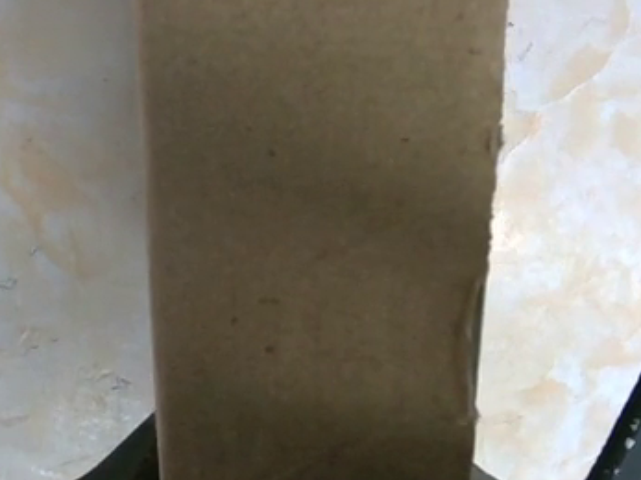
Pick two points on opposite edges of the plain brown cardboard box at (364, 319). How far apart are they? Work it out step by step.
Actual span ≈ 3.2 cm
Edge pixels: (154, 319), (479, 319)
Span in pixels = 479 − 154 = 325 px
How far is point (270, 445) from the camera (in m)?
0.08
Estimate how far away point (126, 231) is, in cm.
20.4
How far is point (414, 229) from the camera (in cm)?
7.7
